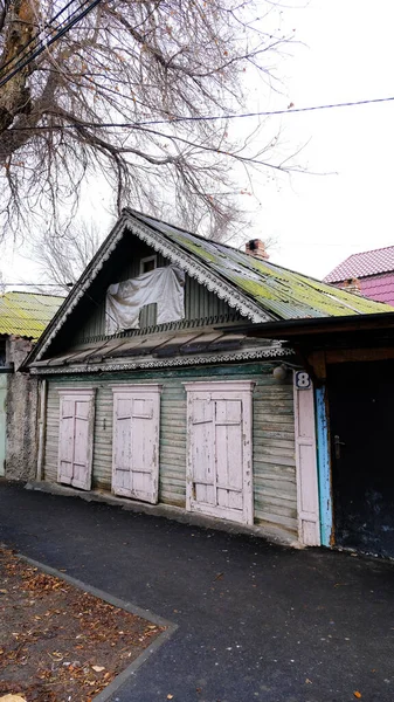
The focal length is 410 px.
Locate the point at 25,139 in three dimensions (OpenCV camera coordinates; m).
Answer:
(-3.46, -4.24, 8.34)

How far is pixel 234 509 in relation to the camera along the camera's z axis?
21.9ft

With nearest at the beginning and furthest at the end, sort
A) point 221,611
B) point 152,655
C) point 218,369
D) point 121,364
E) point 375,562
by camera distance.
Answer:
1. point 152,655
2. point 221,611
3. point 375,562
4. point 218,369
5. point 121,364

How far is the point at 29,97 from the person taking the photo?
26.1ft

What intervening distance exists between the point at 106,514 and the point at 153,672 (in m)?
4.93

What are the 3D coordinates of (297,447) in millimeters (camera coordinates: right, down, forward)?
(1454, 1395, 6000)

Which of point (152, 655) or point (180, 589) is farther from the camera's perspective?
point (180, 589)

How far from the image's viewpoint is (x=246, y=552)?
5719 millimetres

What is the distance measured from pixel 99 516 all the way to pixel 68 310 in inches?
184

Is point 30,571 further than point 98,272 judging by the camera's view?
No

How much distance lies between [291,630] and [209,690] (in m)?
1.12

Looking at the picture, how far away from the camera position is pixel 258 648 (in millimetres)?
3537

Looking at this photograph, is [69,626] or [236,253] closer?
[69,626]

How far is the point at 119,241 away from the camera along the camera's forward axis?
888 cm

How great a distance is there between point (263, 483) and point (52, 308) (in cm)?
1140

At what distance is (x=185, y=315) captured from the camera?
26.6ft

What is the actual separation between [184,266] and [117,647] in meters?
5.61

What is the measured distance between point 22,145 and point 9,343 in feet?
18.9

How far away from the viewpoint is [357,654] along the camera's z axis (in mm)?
3445

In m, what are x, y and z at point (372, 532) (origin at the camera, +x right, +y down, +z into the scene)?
(2.28, 2.37, 5.40)

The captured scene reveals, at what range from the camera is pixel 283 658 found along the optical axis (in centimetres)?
341

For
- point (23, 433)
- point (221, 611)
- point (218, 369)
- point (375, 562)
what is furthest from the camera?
point (23, 433)

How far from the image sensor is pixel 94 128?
8.34m
